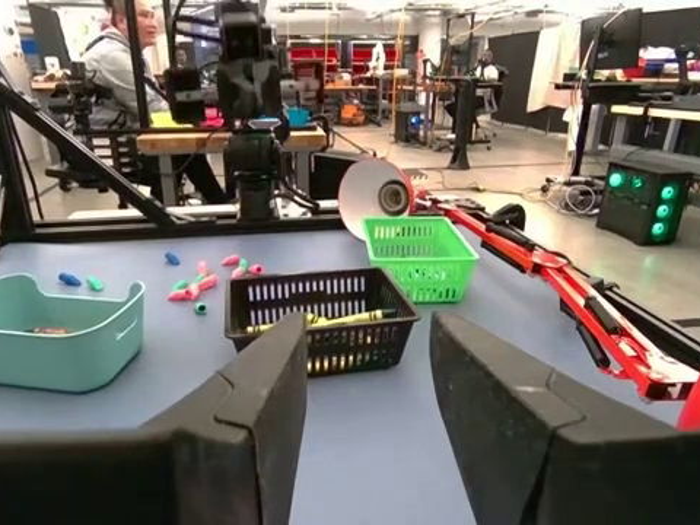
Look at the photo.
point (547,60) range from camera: 4.17 metres.
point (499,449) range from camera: 0.07 metres.
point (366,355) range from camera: 0.40 metres.
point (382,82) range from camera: 4.45 metres.
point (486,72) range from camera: 4.34 metres.
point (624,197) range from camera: 3.26 metres.
